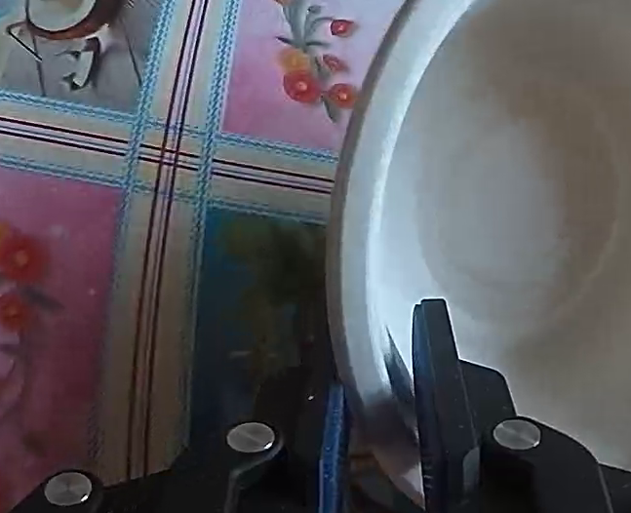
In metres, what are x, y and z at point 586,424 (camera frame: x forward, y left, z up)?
(0.159, -0.077, -0.052)

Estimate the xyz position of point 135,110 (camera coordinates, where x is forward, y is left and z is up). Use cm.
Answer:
(15.4, 4.9, 3.8)

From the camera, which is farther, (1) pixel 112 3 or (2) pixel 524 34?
(1) pixel 112 3

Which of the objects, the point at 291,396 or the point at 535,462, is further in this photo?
the point at 291,396

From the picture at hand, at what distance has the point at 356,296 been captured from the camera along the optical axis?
0.098 m

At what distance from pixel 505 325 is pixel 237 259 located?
0.077 metres

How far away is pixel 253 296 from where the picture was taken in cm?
14.9

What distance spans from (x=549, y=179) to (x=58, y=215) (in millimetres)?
134

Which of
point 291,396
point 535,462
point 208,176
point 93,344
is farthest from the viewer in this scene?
point 208,176

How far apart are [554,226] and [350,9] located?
97mm

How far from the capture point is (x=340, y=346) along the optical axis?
0.101 metres

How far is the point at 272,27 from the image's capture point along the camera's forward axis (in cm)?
17.7

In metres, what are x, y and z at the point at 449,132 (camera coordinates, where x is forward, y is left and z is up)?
(0.143, -0.033, 0.030)

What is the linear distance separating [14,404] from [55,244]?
40mm

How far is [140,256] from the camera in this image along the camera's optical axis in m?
0.143

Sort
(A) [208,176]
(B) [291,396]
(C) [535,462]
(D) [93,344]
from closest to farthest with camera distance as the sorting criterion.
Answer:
(C) [535,462] → (B) [291,396] → (D) [93,344] → (A) [208,176]

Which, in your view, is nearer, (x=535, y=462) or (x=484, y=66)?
(x=535, y=462)

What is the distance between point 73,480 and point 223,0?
14.9cm

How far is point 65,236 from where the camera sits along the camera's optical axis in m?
0.138

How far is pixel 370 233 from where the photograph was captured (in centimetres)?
9.6

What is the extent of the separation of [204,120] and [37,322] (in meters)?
0.070

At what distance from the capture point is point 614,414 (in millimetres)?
160

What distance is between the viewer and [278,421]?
8.7 cm
